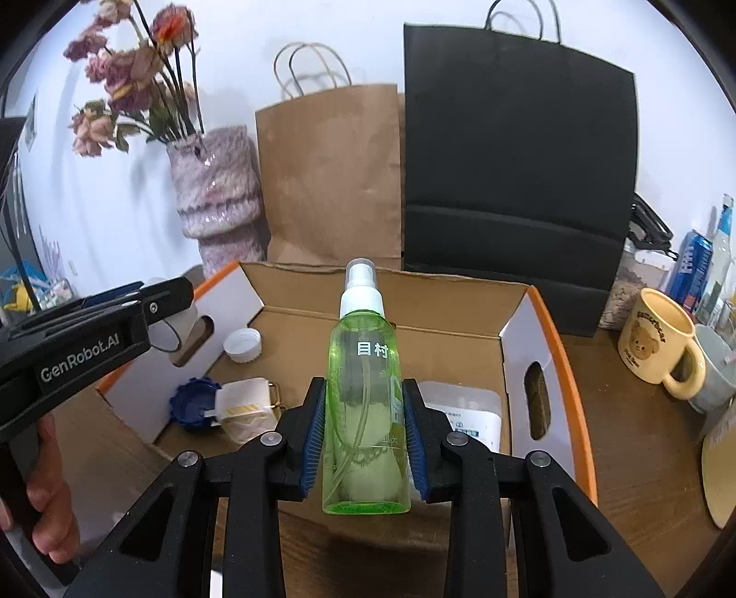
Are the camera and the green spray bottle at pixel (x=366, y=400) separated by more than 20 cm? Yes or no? no
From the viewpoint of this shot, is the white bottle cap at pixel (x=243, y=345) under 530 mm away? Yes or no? yes
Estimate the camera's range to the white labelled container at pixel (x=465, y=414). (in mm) 158 mm
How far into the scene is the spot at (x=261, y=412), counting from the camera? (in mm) 173 mm
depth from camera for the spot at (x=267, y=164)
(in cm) 33.7 cm
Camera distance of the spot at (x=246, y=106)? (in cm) 32.5 cm
